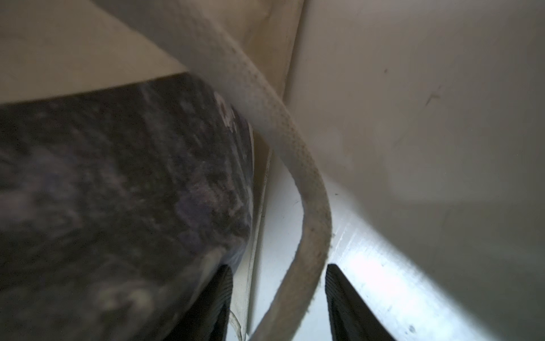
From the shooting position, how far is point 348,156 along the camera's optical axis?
4.96 inches

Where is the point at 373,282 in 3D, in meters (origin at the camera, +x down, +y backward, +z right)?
(0.065, -0.115, 0.057)

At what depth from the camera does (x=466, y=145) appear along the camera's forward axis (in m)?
0.09

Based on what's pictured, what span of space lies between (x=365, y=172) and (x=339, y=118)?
1.51 inches

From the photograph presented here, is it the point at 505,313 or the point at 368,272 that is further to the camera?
the point at 368,272

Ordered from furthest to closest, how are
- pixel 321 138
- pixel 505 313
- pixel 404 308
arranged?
pixel 321 138 > pixel 404 308 > pixel 505 313

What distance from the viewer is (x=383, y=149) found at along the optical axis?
11.0 cm

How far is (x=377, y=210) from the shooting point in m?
0.11

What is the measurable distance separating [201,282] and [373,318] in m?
0.06

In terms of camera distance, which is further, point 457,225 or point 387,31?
point 387,31

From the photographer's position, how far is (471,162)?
84mm

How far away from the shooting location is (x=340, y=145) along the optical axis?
130 millimetres

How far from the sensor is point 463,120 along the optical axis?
8.6 cm

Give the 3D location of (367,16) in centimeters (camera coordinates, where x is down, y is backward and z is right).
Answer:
(-8.5, -11.6, 5.3)

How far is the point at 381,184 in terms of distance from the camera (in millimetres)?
111

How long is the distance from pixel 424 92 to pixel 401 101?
0.01m

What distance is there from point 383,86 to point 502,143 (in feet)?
0.18

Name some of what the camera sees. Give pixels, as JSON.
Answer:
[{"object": "white woven strap handle", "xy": [317, 212]}]
